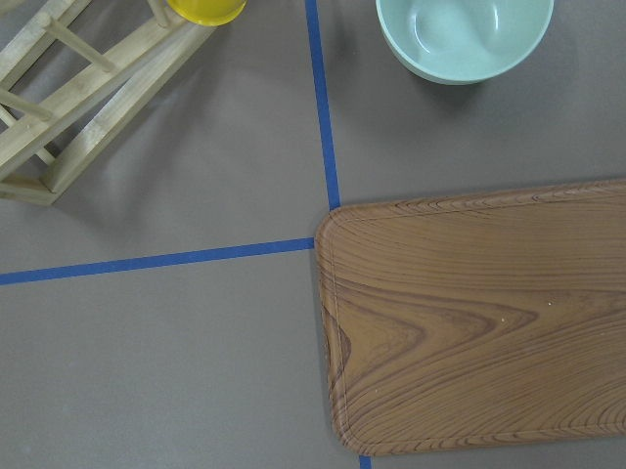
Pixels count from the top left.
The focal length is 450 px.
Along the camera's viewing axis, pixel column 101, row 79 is 342mm out.
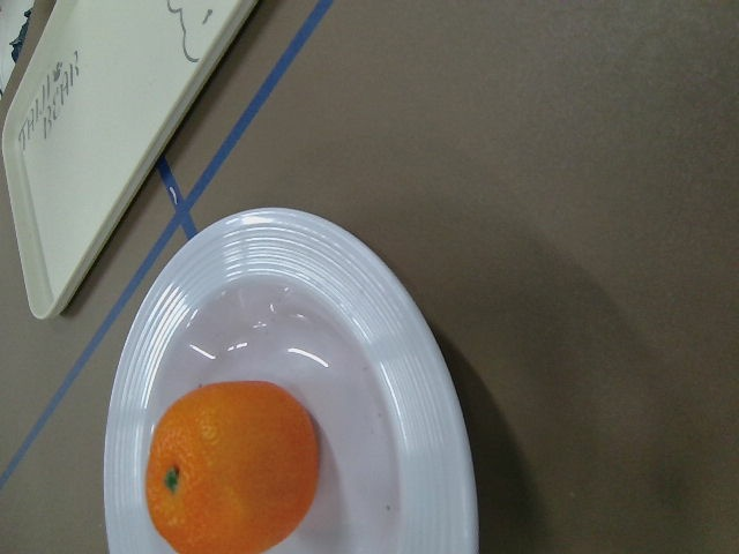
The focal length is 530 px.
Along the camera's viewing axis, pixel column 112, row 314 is 381mm out.
